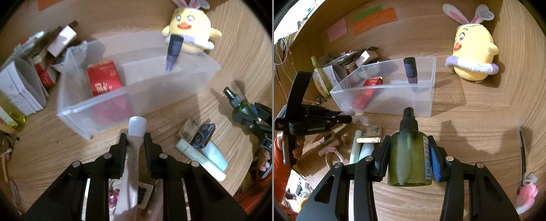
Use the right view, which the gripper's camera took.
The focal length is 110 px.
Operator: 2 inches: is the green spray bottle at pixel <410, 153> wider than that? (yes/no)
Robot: No
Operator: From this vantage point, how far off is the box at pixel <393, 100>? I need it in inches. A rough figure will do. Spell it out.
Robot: Eight inches
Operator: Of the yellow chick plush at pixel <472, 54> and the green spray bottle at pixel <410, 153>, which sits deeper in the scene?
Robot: The yellow chick plush
